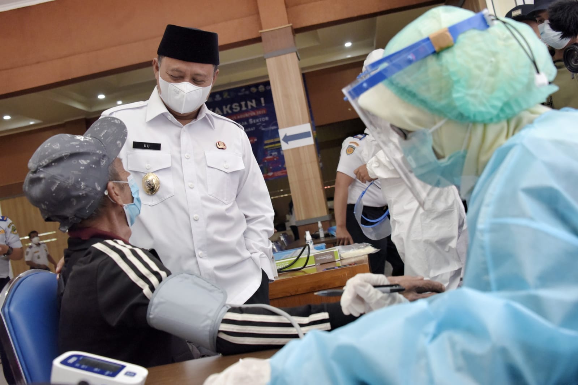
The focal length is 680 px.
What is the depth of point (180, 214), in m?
1.684
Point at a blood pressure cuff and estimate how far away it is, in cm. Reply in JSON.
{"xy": [188, 308], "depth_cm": 119.4}
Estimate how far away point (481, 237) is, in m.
0.941
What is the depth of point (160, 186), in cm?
169.0
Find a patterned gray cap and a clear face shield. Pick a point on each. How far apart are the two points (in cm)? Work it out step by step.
Patterned gray cap: at (73, 171), depth ≈ 131.1 cm
Clear face shield: at (386, 128), depth ≈ 117.5 cm
Gap across the image ≈ 59.0 cm
Depth gap = 131.1 − 117.5 = 13.6 cm
Distance = √(gap across the image² + depth gap²) = √(59.0² + 13.6²) = 60.5 cm
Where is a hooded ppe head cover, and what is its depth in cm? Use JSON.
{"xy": [463, 89], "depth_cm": 101.5}
